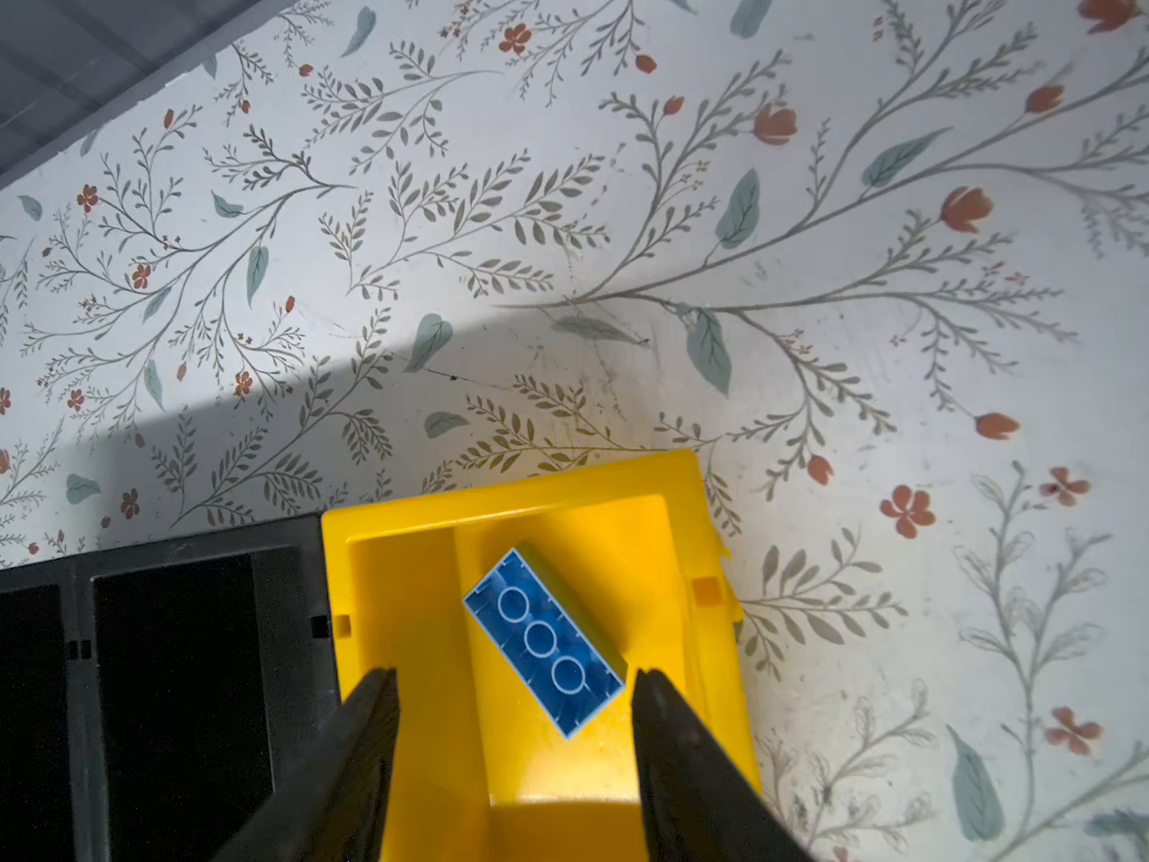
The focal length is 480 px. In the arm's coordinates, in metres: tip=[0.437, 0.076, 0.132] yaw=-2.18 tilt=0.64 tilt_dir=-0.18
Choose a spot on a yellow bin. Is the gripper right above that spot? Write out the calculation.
Yellow bin: pixel (505, 791)
Where the gripper would land: (604, 581)
Error right in the image ≈ -0.044 m
Error up in the image ≈ -0.087 m
Image right, in the arm's axes = (cos(yaw), sin(yaw)) = (cos(-2.18), sin(-2.18)) = (-0.572, -0.820)
Image up, in the arm's axes = (-sin(yaw), cos(yaw)) = (0.820, -0.572)
Move = error right · image right + error up · image up = -0.044 · (-0.572, -0.820) + (-0.087) · (0.820, -0.572) = (-0.046, 0.086) m
New position = tip + move = (0.437, 0.076) + (-0.046, 0.086) = (0.391, 0.162) m
Distance to move = √((-0.046)² + 0.086²) = 0.098 m
Lined up (within 0.02 m)? 0.098 ≥ 0.02, so no
